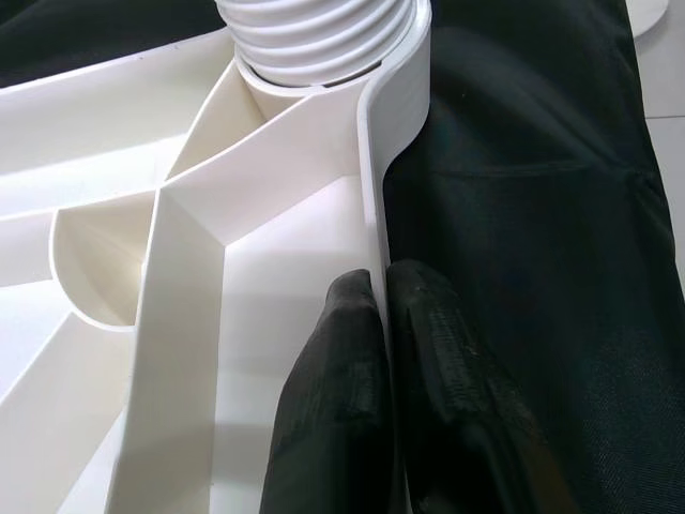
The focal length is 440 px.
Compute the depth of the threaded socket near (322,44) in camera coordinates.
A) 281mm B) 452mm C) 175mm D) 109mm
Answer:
D
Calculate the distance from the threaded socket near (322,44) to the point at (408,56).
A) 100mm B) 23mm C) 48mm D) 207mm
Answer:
B
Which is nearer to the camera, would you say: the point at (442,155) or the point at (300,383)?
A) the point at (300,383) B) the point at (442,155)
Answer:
A
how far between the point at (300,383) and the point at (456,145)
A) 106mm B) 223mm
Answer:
A
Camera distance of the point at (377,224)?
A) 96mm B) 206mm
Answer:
A
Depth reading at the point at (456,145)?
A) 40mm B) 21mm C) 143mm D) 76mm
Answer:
C
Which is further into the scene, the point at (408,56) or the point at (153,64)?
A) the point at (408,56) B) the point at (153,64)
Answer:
B
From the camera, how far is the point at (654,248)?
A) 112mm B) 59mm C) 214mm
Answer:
A
